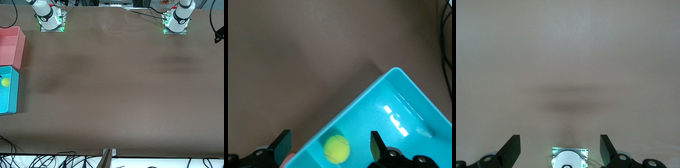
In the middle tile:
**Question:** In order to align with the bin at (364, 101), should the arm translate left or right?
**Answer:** I'm going with right.

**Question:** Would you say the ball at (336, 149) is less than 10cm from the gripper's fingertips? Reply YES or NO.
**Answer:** NO.

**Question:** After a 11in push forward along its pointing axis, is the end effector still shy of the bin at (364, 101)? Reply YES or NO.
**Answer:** NO.

